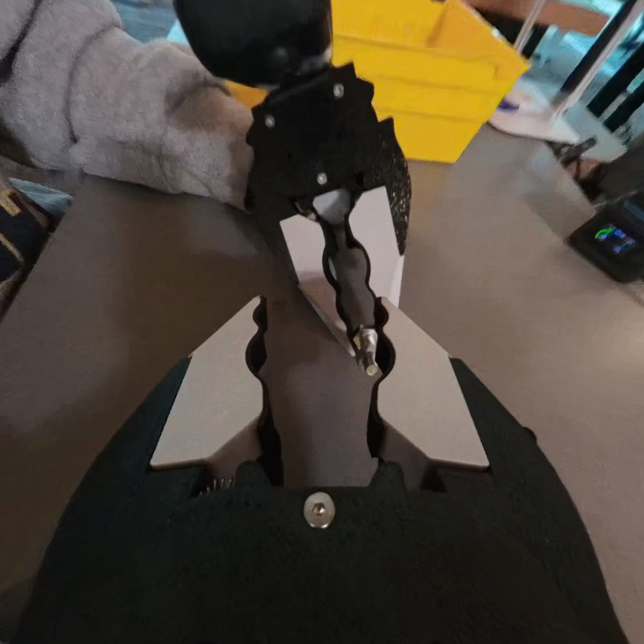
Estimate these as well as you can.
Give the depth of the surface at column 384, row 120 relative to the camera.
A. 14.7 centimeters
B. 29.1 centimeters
A
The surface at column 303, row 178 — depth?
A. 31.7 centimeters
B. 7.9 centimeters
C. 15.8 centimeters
C
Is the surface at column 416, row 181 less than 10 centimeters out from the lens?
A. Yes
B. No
B
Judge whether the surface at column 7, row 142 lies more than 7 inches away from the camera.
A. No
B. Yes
B
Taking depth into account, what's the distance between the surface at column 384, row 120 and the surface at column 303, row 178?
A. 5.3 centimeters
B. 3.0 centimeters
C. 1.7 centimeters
A
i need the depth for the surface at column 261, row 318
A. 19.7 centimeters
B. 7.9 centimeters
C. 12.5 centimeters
C
